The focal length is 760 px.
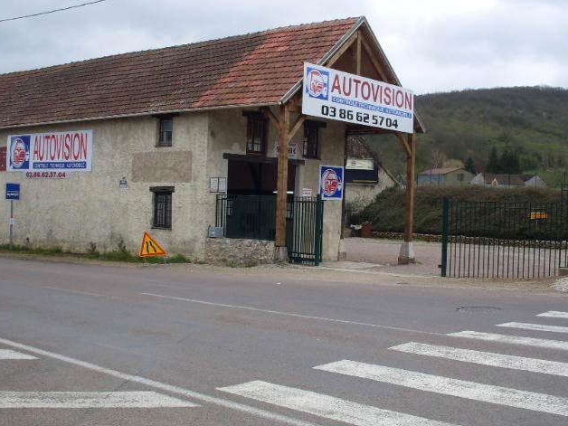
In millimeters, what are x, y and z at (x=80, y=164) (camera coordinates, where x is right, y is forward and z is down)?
(-7377, 27766, -1769)

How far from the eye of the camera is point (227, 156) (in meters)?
23.7

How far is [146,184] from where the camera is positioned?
82.9 feet

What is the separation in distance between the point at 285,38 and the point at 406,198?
22.1 ft

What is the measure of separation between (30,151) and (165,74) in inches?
282

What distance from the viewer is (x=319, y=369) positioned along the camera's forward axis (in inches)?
318

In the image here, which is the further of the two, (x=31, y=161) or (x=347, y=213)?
(x=347, y=213)

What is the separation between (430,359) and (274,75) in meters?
15.3

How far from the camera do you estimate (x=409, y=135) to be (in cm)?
2643

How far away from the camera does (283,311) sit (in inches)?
486

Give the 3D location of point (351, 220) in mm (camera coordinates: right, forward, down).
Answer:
(3926, 44367, 420)

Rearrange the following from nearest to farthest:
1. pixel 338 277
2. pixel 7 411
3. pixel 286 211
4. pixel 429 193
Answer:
pixel 7 411
pixel 338 277
pixel 286 211
pixel 429 193

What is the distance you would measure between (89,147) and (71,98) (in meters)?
3.09

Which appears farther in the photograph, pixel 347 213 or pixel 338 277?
pixel 347 213

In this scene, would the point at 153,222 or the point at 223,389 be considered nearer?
the point at 223,389

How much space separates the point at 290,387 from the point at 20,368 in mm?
2966

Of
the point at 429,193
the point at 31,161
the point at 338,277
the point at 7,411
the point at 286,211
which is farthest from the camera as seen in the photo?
the point at 429,193

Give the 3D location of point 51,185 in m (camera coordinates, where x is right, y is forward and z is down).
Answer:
(-8.84, 29.18, -1.03)

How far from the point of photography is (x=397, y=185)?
1845 inches

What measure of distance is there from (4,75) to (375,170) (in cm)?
2264

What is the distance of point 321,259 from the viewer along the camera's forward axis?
79.3ft

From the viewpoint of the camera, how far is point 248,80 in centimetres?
2312

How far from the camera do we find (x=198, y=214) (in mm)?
23442
